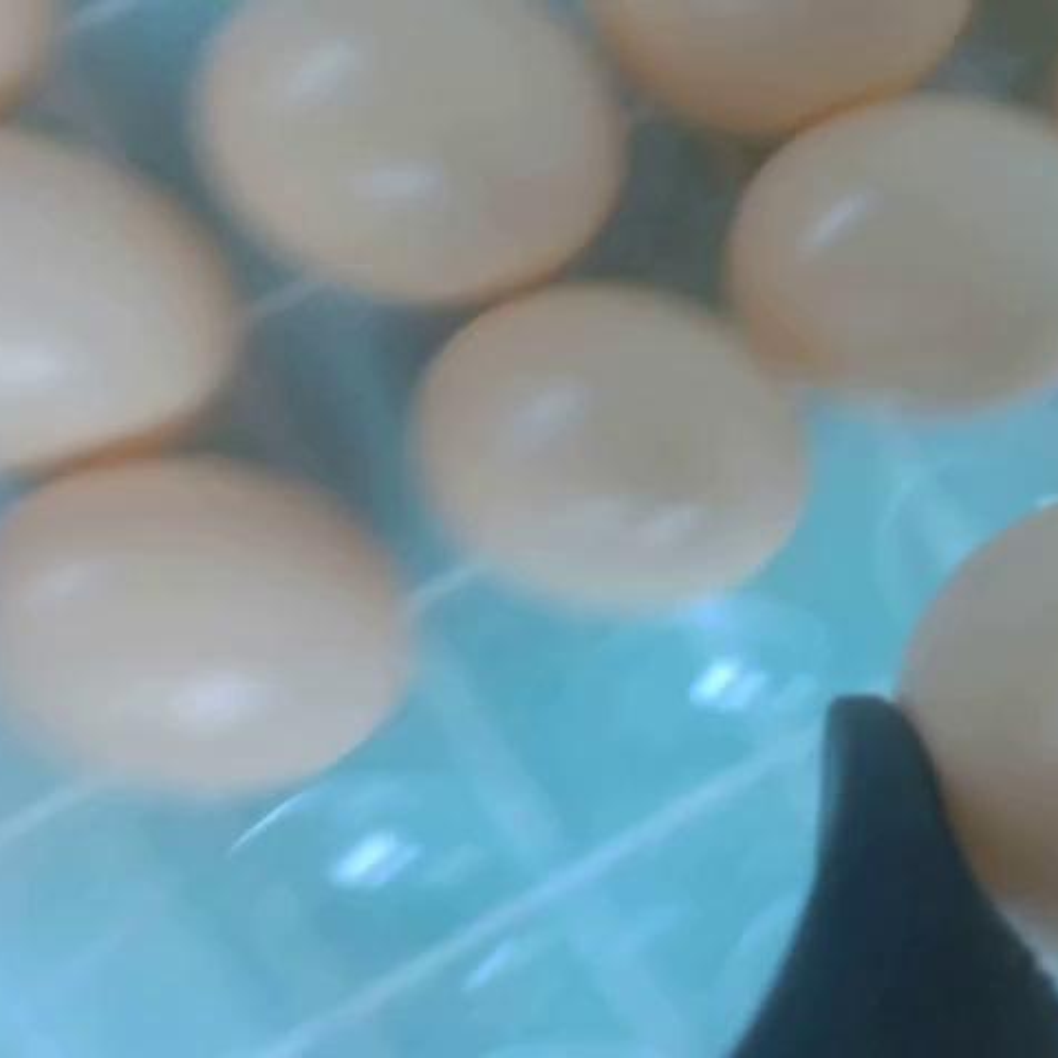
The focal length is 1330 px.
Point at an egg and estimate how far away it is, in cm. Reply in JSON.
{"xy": [192, 627], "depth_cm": 15.7}
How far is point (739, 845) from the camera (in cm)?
20.5
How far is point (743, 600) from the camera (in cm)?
20.5
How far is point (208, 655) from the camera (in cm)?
15.7
